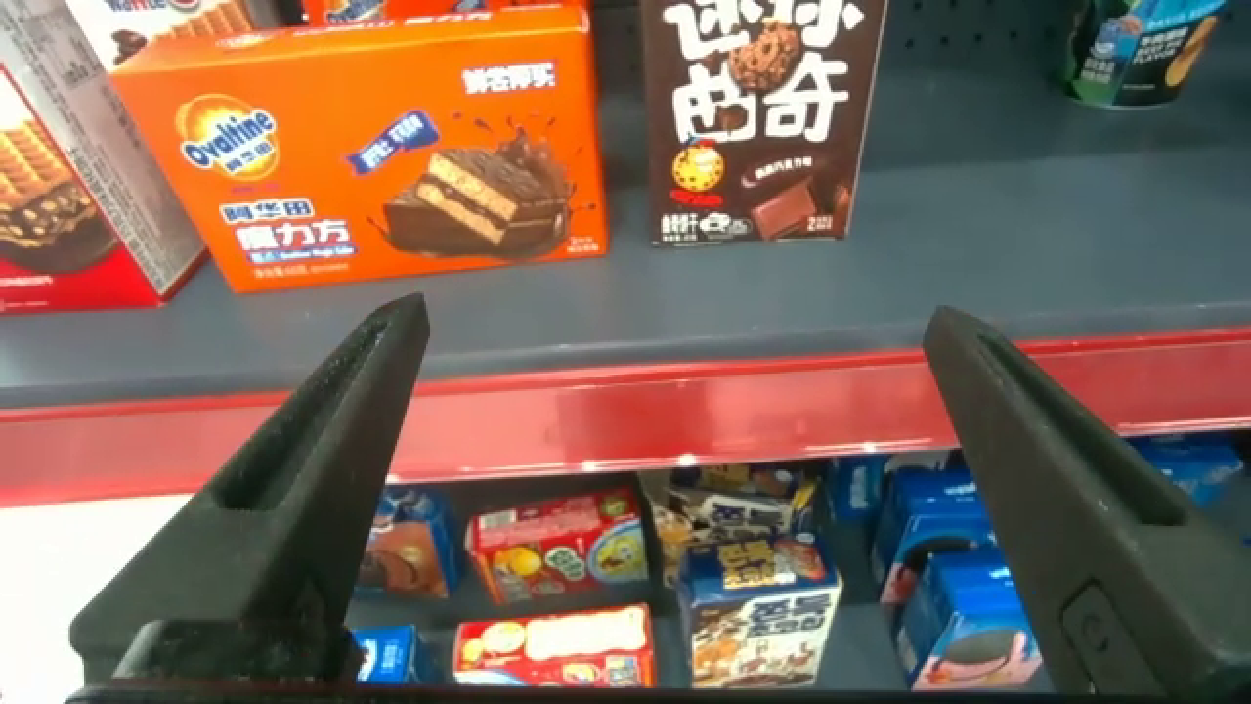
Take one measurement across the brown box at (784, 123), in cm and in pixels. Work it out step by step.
Actual size ≈ 8.3 cm
Endpoints: (649, 123), (864, 123)
Size in the image = 864 - 649 = 215 px
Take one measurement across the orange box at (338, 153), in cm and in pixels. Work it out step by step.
Actual size ≈ 16.6 cm
Endpoints: (164, 171), (594, 128)
Size in the image = sqrt((594 - 164)^2 + (171 - 128)^2) = 432 px
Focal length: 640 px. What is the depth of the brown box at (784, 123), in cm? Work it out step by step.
Depth = focal length * actual size / size in the image = 640 * 8.3 / 215 = 24.7 cm
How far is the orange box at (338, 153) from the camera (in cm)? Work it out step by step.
Depth = focal length * actual size / size in the image = 640 * 16.6 / 432 = 24.6 cm
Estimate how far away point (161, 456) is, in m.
0.24
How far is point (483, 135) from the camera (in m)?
0.24
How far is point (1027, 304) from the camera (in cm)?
24.2
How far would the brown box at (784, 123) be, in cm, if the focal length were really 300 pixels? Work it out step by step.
Depth = focal length * actual size / size in the image = 300 * 8.3 / 215 = 11.6 cm
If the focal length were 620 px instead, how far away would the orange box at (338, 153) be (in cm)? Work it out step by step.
Depth = focal length * actual size / size in the image = 620 * 16.6 / 432 = 23.8 cm
